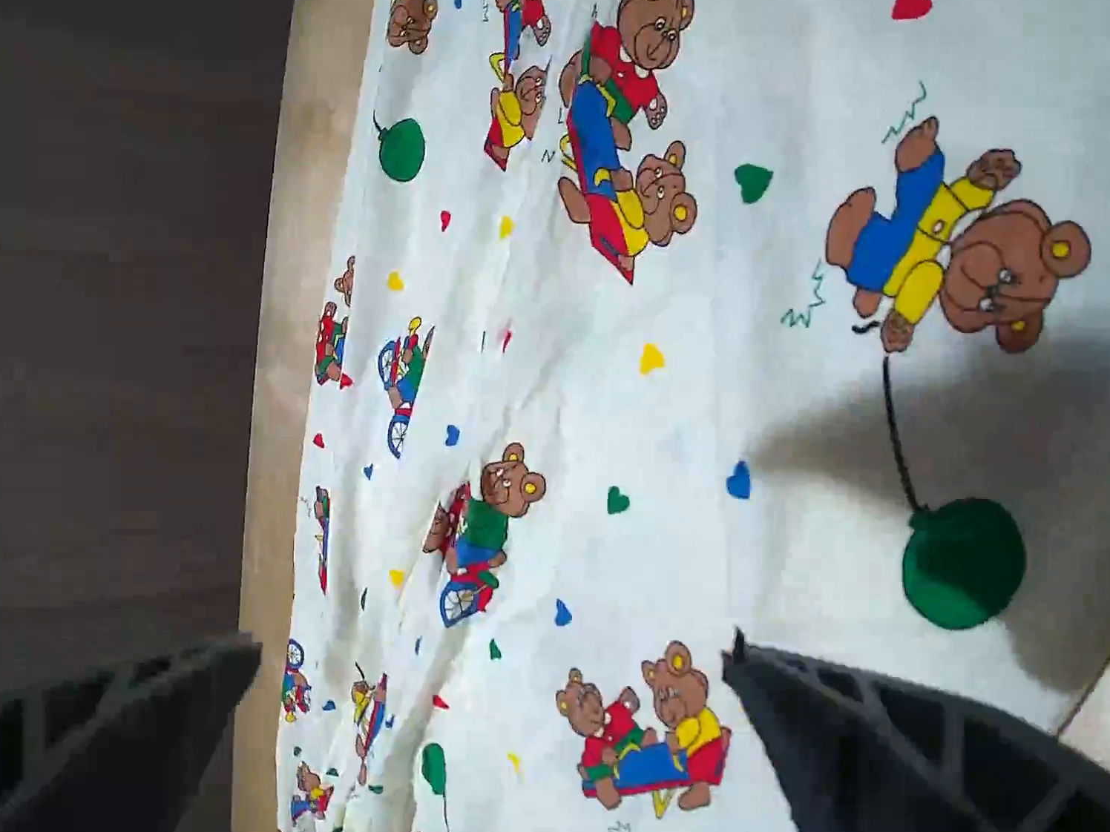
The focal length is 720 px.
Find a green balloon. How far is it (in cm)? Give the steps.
Location: (965, 561)
Endpoints: (902, 564), (1025, 564)
Size in pixels = 1025 - 902 = 123 px
True size: about 2.4 cm
Depth = focal length * true size / size in pixels = 720 * 2.4 / 123 = 14.0 cm
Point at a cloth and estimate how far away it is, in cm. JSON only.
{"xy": [985, 65], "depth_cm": 12.4}
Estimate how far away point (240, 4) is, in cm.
86.5
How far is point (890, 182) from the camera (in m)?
0.14
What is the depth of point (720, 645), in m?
0.19
